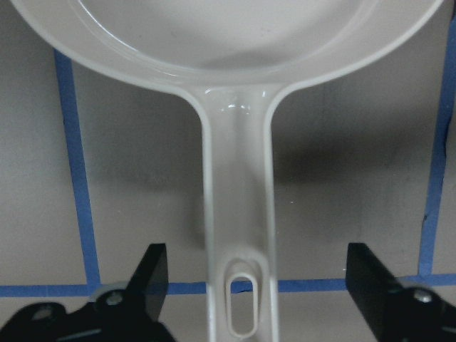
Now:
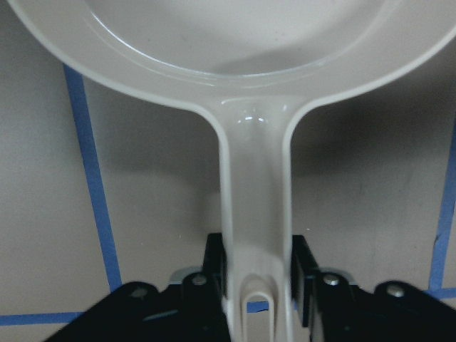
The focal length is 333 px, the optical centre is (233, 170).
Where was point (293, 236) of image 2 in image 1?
on the gripper
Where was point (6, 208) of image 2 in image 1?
out of view
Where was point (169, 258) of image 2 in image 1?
[147, 228]
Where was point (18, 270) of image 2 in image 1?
out of view
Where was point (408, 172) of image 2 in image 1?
[394, 145]
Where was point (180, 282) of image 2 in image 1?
on the gripper
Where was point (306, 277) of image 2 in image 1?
on the gripper
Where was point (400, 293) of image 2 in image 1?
on the gripper
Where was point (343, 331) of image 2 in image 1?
on the gripper
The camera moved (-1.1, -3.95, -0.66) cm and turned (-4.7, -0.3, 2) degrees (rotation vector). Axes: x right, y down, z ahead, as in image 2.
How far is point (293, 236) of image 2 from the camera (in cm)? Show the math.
Same point in image 1: it moves with the camera, so can't triangulate
Depth by eye ≈ 15.1 cm
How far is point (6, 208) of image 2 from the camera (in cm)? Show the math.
Same point in image 1: out of view, so can't triangulate
Depth by eye ≈ 22.2 cm
